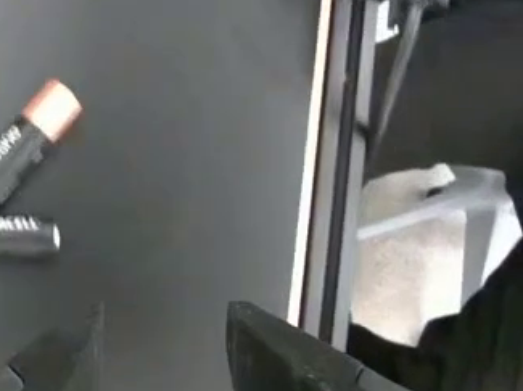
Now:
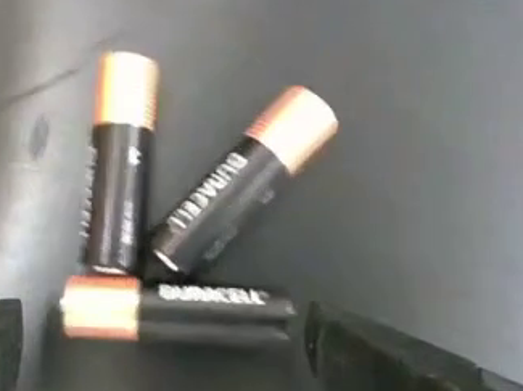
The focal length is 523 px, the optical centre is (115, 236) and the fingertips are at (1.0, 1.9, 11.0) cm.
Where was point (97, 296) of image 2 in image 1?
out of view
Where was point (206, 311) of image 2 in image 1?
[0, 236]
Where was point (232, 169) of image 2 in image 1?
[12, 141]
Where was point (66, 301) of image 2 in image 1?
out of view
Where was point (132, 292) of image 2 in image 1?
out of view
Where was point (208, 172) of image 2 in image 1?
out of view
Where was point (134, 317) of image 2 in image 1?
out of view
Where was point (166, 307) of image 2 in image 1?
out of view
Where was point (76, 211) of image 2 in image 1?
out of view
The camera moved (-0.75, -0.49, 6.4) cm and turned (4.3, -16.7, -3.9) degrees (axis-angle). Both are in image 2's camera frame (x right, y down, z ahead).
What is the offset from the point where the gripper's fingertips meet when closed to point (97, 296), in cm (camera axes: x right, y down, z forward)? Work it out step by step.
In image 1: out of view, so can't triangulate
Depth by eye ≈ 11.7 cm
Right of the camera = (x - centre x) * depth / focal length = (97 - 115) * 11.7 / 523 = -0.4 cm
Down from the camera = (y - centre y) * depth / focal length = (296 - 236) * 11.7 / 523 = 1.3 cm
From the fingertips = (right, down, depth) - fingertips = (-0.4, 1.3, 11.7) - (1.0, 1.9, 11.0) = (-1.4, -0.6, 0.7) cm
Would the fingertips close on that exact spot? maybe
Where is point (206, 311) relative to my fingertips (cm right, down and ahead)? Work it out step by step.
In image 1: (0, 236)
Lens distortion: small
Without the rotation = (0, 236) rotated by (-4.3, 16.7, 3.9) degrees = (153, 273)
Disparity in x = 153 - 206 = -53 px
Pixels from centre = 153 - 115 = 38 px
Depth = (focal length * move right - pixels from centre * move ahead) / disparity = (523 * (-0.75) - 38 * 6.4) / (-53) = (-392.25 - 243.2) / (-53) = -635.45 / (-53) = 12.0 cm
Right of the camera = (x - centre x) * depth / focal length = (206 - 115) * 12.0 / 523 = 2.1 cm
Down from the camera = (y - centre y) * depth / focal length = (311 - 236) * 12.0 / 523 = 1.7 cm
From the fingertips = (right, down, depth) - fingertips = (2.1, 1.7, 12.0) - (1.0, 1.9, 11.0) = (1.1, -0.2, 1.0) cm
Would the fingertips close on that exact spot? maybe
